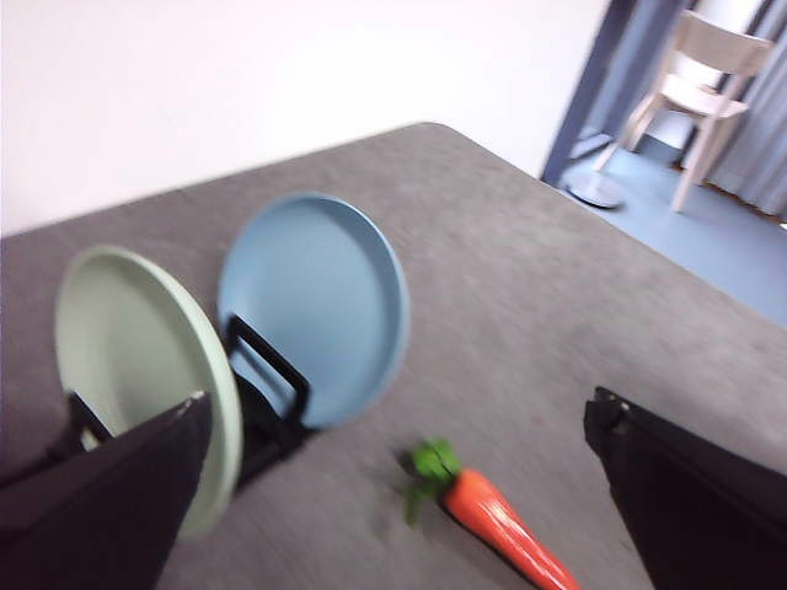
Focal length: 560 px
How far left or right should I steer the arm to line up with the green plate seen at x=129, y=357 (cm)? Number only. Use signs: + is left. 21.1
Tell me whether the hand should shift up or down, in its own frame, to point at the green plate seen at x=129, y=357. down
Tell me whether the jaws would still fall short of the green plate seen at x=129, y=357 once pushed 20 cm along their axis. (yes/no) Yes.
